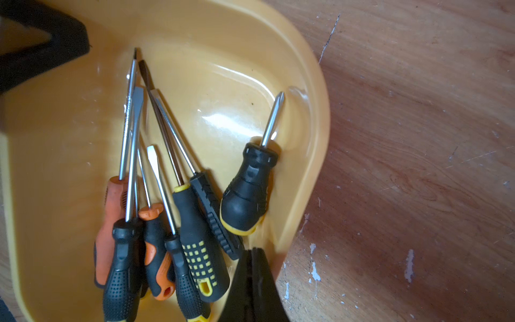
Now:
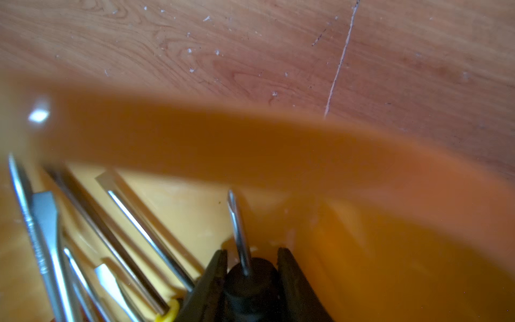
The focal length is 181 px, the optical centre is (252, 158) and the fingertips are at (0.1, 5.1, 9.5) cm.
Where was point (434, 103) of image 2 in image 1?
[370, 107]
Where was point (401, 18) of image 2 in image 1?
[352, 56]
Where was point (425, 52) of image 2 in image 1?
[366, 76]
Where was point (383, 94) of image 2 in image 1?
[338, 98]
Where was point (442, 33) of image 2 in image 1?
[377, 67]
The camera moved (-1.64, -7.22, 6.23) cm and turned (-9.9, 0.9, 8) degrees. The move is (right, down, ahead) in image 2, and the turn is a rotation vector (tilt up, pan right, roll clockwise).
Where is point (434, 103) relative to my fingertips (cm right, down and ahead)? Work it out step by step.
Same point in image 1: (370, 107)
Lens distortion: small
Without the rotation = (370, 107) rotated by (9.9, -0.9, -8) degrees = (364, 55)
Disparity in x = 364 - 434 = -70 px
Pixels from centre = 364 - 252 = 112 px
Depth = (focal length * move right - pixels from centre * move ahead) / disparity = (181 * (-1.64) - 112 * 6.23) / (-70) = (-296.84 - 697.76) / (-70) = -994.6 / (-70) = 14.2 cm
Right of the camera ≈ 14.4 cm
Down from the camera ≈ -4.0 cm
Offset = (right, down, depth) - fingertips = (14.4, -4.0, 14.2) - (0.1, 5.1, 9.5) = (14.3, -9.1, 4.7) cm
Would closing now pinch that exact spot? no
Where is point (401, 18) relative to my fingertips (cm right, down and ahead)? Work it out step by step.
Same point in image 1: (352, 56)
Lens distortion: small
Without the rotation = (352, 56) rotated by (9.9, -0.9, -8) degrees = (342, -4)
Disparity in x = 342 - 401 = -59 px
Pixels from centre = 342 - 252 = 90 px
Depth = (focal length * move right - pixels from centre * move ahead) / disparity = (181 * (-1.64) - 90 * 6.23) / (-59) = (-296.84 - 560.7) / (-59) = -857.54 / (-59) = 14.5 cm
Right of the camera ≈ 12.0 cm
Down from the camera ≈ -10.4 cm
Offset = (right, down, depth) - fingertips = (12.0, -10.4, 14.5) - (0.1, 5.1, 9.5) = (11.9, -15.5, 5.0) cm
Would closing now pinch that exact spot? no
